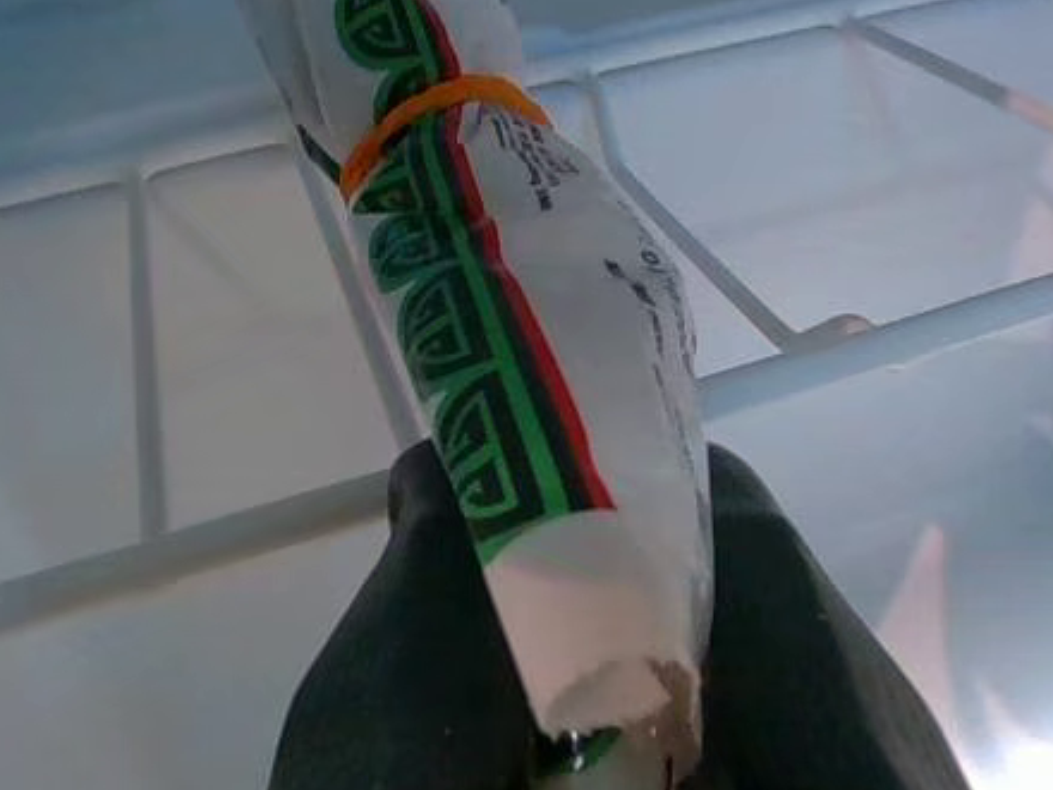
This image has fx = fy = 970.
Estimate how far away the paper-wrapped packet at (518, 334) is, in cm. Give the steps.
Physical size ~ 2.1 cm
Edges: (408, 370), (679, 283)
Size in pixels = sqrt((679 - 408)**2 + (370 - 283)**2) = 285 px
Depth = focal length * physical size / size in pixels = 970 * 2.1 / 285 = 7.1 cm
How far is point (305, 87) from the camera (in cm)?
10.6
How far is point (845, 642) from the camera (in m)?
0.063
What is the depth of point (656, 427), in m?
0.065
